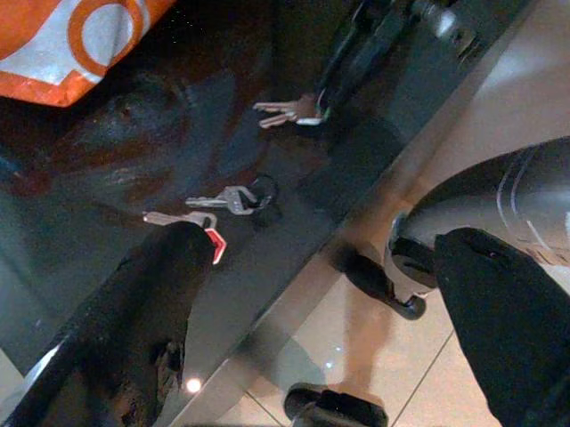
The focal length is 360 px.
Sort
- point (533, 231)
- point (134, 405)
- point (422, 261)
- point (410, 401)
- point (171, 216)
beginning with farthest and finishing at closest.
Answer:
point (410, 401) > point (422, 261) > point (533, 231) > point (171, 216) > point (134, 405)

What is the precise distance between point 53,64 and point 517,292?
11.27 inches

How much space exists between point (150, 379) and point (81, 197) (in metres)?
0.208

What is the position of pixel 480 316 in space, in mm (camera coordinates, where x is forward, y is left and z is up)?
(80, -43, -22)

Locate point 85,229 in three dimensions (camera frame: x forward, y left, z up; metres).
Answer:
(0.229, 0.129, -0.009)

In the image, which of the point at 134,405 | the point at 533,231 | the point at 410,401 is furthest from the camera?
the point at 410,401

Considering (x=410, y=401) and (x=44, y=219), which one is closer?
(x=44, y=219)

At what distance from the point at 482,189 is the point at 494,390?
26.6 centimetres

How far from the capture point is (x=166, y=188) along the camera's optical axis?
0.778 feet

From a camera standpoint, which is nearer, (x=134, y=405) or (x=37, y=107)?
(x=134, y=405)

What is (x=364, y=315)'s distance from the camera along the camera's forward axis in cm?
71.6

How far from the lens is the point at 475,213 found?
0.313 metres

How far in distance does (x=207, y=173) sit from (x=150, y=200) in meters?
0.041

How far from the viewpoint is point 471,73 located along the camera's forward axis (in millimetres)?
255

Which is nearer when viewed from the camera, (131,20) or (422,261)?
(131,20)

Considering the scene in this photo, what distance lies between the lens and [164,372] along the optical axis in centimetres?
7.2

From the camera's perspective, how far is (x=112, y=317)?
62 millimetres

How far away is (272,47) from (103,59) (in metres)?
0.122

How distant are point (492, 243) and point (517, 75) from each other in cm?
51.8

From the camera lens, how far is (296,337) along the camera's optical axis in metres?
0.710

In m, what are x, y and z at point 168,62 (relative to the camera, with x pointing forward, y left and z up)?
(0.273, 0.090, 0.117)

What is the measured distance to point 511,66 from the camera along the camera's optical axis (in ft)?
1.571

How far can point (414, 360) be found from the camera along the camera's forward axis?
68.6cm
